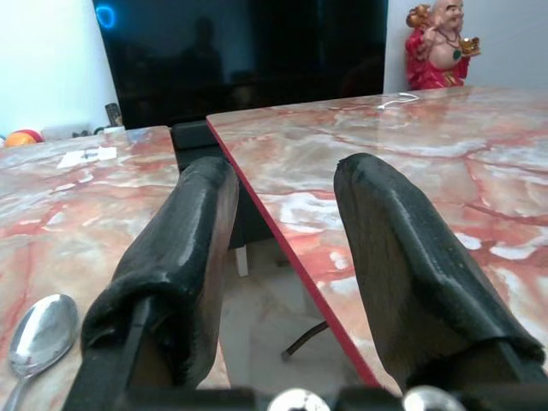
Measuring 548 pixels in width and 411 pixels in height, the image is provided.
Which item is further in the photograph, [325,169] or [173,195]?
[325,169]

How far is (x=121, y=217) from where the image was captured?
40.5 centimetres

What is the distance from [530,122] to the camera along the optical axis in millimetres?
623

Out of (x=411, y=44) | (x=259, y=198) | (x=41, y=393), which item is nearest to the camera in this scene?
(x=41, y=393)

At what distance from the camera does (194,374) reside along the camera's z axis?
2.90 inches

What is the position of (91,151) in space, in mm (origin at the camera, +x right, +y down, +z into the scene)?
(-364, -105, 695)

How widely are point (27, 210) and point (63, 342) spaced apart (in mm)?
293

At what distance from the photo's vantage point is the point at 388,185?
75 millimetres

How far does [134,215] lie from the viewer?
40.9 centimetres

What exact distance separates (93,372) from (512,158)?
0.54m

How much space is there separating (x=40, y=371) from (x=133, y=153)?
498 mm

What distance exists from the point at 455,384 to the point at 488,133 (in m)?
0.62

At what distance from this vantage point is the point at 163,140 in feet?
2.39

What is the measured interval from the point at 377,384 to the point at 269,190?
0.26 m

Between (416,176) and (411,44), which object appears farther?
(411,44)

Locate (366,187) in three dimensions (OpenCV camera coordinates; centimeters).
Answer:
(2.2, -0.4, 8.0)

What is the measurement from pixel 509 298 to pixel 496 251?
58 millimetres

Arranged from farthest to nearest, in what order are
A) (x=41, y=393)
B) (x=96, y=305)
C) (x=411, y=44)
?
(x=411, y=44) → (x=41, y=393) → (x=96, y=305)

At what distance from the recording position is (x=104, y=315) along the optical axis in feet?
0.21

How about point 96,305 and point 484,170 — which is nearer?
point 96,305

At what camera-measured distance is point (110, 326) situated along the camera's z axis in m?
0.06

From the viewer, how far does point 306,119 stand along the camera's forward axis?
750 millimetres

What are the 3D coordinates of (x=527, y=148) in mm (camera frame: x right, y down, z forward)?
(368, -78, 490)
